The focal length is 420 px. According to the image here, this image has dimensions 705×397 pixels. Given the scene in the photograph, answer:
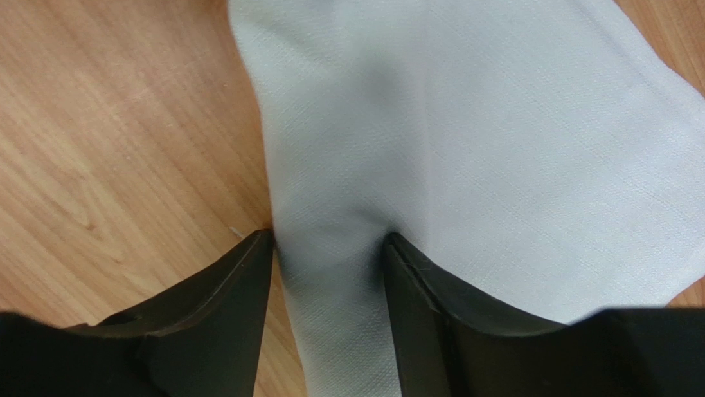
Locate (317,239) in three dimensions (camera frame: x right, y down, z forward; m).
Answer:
(-0.012, 0.014, 0.142)

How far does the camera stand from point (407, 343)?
0.354 feet

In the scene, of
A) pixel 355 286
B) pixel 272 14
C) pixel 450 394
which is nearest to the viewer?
pixel 450 394

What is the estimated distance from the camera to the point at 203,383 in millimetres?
73

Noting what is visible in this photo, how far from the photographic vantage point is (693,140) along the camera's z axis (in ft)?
0.58

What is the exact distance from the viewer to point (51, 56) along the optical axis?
0.12 meters

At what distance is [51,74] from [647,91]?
0.22 metres

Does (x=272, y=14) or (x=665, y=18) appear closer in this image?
(x=272, y=14)

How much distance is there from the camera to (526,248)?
0.17 m

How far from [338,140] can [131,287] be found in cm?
9.2

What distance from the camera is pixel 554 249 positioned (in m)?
0.18

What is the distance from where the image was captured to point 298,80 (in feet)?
0.43

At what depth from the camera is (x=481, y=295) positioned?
0.302 feet

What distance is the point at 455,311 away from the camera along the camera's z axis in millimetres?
80

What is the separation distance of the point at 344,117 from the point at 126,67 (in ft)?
0.24

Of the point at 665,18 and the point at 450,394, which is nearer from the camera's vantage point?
the point at 450,394

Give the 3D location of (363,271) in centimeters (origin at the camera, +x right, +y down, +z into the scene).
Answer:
(0.4, 2.6, 14.7)

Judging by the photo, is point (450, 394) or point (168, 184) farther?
point (168, 184)

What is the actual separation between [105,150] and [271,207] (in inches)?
2.30

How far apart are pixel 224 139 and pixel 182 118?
0.01m

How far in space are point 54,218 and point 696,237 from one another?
0.26 m

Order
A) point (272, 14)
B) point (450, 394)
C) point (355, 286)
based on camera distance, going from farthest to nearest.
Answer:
point (355, 286) > point (272, 14) > point (450, 394)

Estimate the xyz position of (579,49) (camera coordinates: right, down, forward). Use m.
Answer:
(0.084, -0.055, 0.158)
